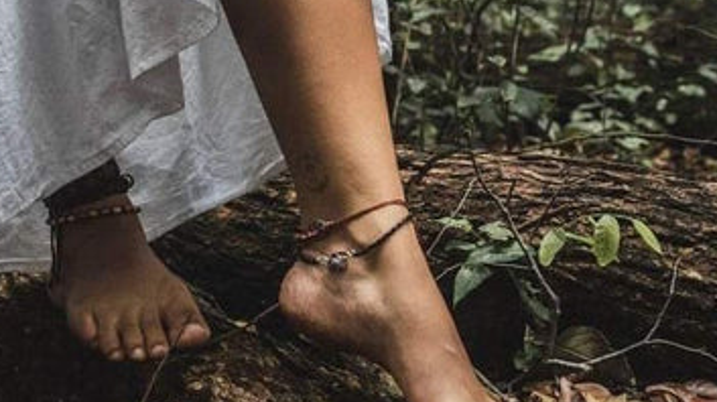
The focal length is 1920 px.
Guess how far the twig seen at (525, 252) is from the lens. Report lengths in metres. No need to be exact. Roughly 1.5 metres.
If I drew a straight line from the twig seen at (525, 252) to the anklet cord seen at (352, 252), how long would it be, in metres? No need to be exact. Roughly 0.2 metres.
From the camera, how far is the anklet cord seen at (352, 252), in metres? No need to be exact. Roughly 1.4 metres.
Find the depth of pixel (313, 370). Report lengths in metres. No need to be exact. Roughly 1.5 metres.
